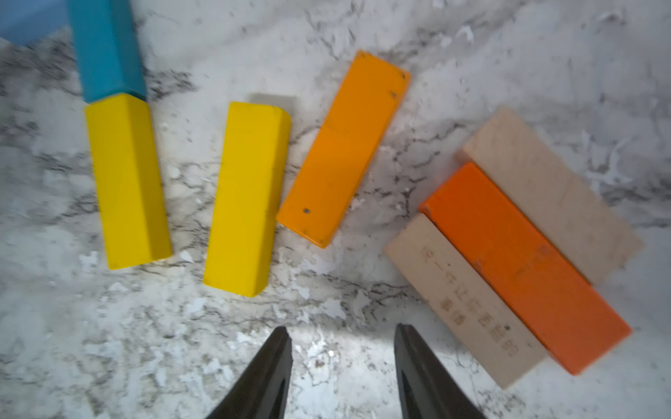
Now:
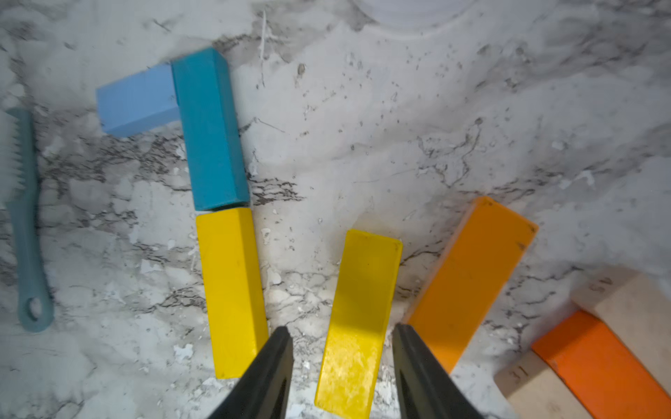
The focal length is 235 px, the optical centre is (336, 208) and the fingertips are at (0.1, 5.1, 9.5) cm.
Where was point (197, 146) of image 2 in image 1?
[82, 34]
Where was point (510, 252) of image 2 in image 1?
[384, 103]
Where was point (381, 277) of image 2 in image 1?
[262, 142]
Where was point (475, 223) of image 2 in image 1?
[352, 78]
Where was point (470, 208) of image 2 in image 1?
[349, 66]
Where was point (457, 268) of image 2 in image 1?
[335, 125]
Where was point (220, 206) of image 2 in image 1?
[107, 94]
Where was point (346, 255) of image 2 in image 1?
[228, 125]
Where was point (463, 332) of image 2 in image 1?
[342, 189]
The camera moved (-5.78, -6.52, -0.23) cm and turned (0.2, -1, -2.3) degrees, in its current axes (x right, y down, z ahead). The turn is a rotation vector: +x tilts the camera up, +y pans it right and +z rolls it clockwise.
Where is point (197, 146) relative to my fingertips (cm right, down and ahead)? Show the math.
Same point in image 1: (82, 34)
Lens distortion: small
Without the rotation = (82, 34) rotated by (-0.2, 1, 2.3) degrees = (98, 29)
Parallax in y = 29 − 146 = -117 px
Pixels from centre = 29 − 208 = -179 px
Depth = (focal length × move down − pixels from centre × move ahead) / parallax = (235 × (-6.52) − (-179) × (-0.23)) / (-117) = (-1532.2 − 41.17) / (-117) = -1573.37 / (-117) = 13.4 cm
Right of the camera ≈ -8.0 cm
Down from the camera ≈ -3.3 cm
From the fingertips = (right, down, depth) − fingertips = (-8.0, -3.3, 13.4) − (0.1, 5.1, 9.5) = (-8.1, -8.4, 3.9) cm
Between the fingers? no
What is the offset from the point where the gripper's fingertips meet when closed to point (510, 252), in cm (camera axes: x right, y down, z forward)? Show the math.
Same point in image 1: (384, 103)
Lens distortion: small
Without the rotation = (384, 103) rotated by (-0.2, 1, 2.3) degrees = (392, 106)
Parallax in y = 106 − 252 = -146 px
Pixels from centre = 106 − 208 = -102 px
Depth = (focal length × move down − pixels from centre × move ahead) / parallax = (235 × (-6.52) − (-102) × (-0.23)) / (-146) = (-1532.2 − 23.46) / (-146) = -1555.66 / (-146) = 10.7 cm
Right of the camera = (x − centre x) × depth / focal length = (510 − 336) × 10.7 / 235 = 7.9 cm
Down from the camera = (y − centre y) × depth / focal length = (252 − 208) × 10.7 / 235 = 2.0 cm
From the fingertips = (right, down, depth) − fingertips = (7.9, 2.0, 10.7) − (0.1, 5.1, 9.5) = (7.8, -3.1, 1.2) cm
Between the fingers? no
